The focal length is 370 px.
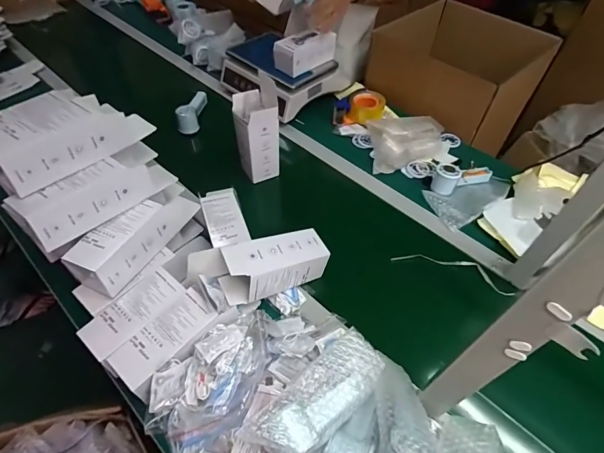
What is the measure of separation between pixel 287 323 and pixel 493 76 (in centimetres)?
100.3

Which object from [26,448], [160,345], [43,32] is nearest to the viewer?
[160,345]

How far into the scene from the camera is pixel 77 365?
6.081ft

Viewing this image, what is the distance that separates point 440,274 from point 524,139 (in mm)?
1156

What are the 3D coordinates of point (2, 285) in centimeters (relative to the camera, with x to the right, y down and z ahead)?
(-107.6, 21.3, 132.3)

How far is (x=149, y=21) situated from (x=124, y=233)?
119.3 centimetres

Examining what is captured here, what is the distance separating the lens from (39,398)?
1739mm

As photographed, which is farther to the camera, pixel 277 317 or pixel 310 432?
pixel 277 317

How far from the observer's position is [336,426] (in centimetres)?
47.9

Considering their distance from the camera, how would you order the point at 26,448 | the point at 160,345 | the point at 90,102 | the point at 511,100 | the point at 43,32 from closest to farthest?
the point at 160,345 < the point at 90,102 < the point at 26,448 < the point at 511,100 < the point at 43,32

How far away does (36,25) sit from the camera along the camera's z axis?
4.446ft

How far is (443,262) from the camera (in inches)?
29.84

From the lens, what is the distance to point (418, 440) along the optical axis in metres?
0.455

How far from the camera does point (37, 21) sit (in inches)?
54.61

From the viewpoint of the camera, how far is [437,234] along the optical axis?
807 mm

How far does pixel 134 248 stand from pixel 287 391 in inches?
13.47

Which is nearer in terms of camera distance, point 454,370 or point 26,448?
point 454,370

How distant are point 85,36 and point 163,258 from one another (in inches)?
52.83

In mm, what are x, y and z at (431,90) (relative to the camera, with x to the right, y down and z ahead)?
(432, -454, 1221)

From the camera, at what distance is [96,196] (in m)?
0.590

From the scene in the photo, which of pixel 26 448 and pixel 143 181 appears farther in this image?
pixel 26 448

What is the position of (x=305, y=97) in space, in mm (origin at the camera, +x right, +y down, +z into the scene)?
(10, -356, 1014)

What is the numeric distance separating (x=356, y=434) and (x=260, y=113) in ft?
1.993
